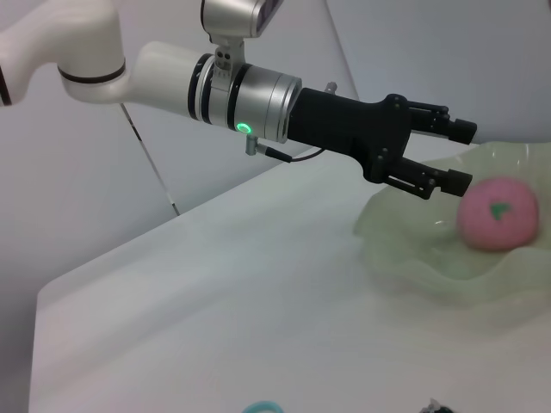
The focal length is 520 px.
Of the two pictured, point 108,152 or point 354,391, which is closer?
point 354,391

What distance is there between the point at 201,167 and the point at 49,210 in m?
0.240

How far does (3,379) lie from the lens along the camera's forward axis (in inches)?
32.57

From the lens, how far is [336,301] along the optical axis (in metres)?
0.482

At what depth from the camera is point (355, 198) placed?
2.198 feet

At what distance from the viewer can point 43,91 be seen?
0.752 metres

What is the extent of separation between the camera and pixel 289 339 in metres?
0.459

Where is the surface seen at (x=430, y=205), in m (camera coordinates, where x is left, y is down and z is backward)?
(-0.148, -0.002, -0.521)

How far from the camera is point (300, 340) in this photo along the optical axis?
0.452 m

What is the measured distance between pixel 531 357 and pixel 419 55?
479mm

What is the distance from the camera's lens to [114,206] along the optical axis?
831 mm

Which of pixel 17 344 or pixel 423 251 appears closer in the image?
pixel 423 251

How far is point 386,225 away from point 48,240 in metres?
0.550

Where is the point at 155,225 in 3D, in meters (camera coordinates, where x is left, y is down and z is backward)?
(0.209, 0.031, -0.869)

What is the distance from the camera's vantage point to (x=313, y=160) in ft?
2.812

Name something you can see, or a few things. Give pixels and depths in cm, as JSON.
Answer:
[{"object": "peach", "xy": [497, 212], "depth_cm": 45.3}, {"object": "plate", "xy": [413, 249], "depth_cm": 49.5}]

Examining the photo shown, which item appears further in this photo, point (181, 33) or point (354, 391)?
point (181, 33)

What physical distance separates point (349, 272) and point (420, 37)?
0.359 m
